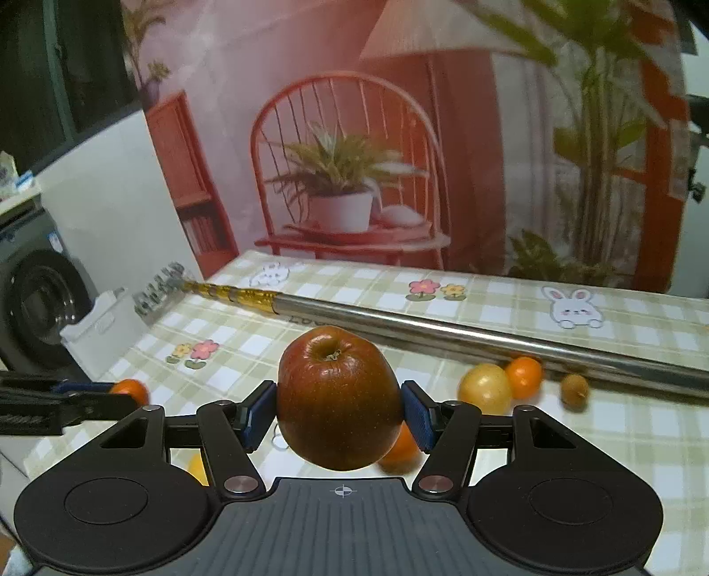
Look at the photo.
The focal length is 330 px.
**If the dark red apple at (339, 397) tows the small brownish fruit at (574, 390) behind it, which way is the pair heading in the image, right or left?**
left

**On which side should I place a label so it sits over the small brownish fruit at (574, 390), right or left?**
right

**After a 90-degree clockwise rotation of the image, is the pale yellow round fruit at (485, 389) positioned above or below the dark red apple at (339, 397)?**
below

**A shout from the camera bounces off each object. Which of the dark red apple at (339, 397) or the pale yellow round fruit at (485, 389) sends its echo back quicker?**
the dark red apple

